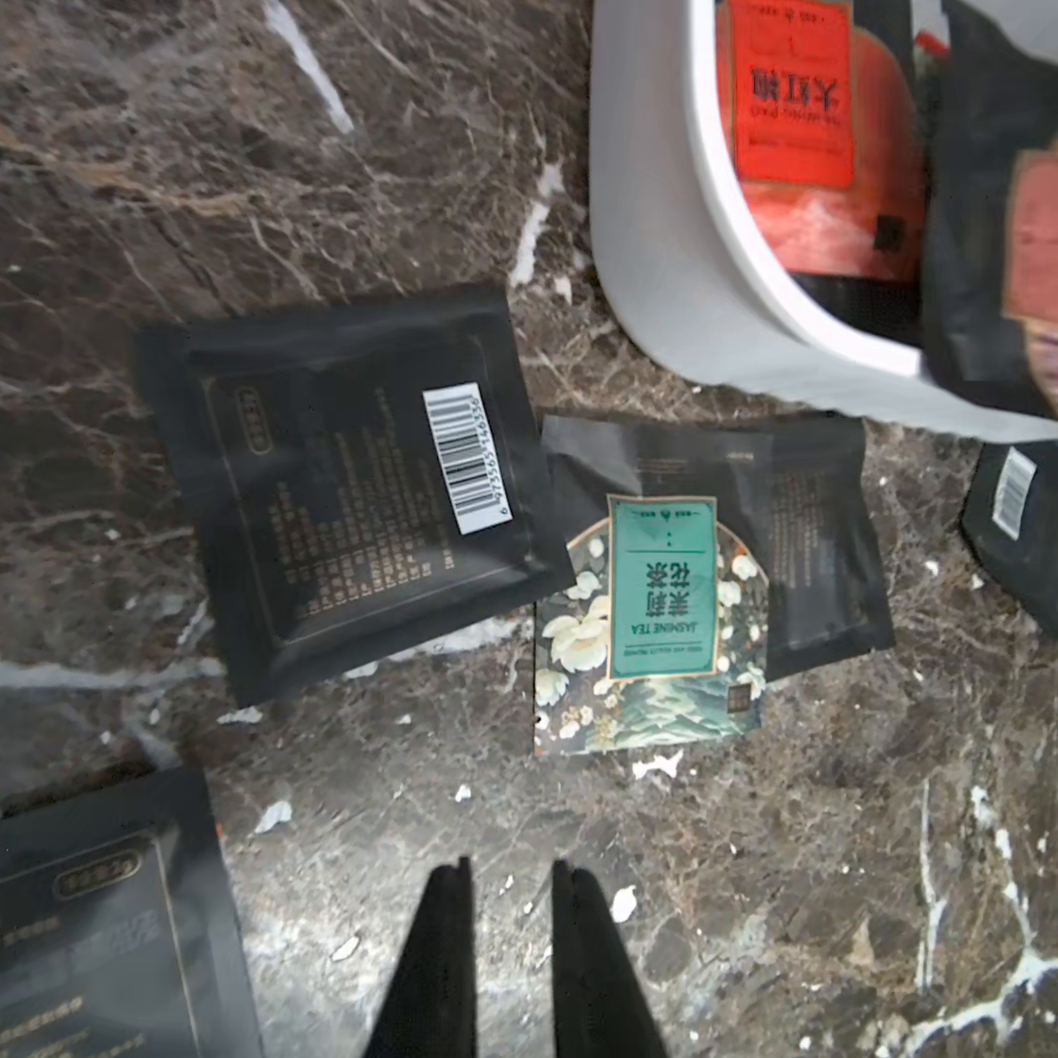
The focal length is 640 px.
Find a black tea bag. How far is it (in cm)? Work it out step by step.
Position in the image: (348, 422)
Edges: (191, 519), (533, 414)
Apparent size = sqrt((533 - 191)^2 + (519 - 414)^2) = 358 px
Actual size ≈ 8.6 cm
Depth = focal length * actual size / apparent size = 640 * 8.6 / 358 = 15.4 cm
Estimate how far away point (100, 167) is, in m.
0.136
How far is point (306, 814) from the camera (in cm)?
14.6
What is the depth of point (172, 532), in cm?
13.8
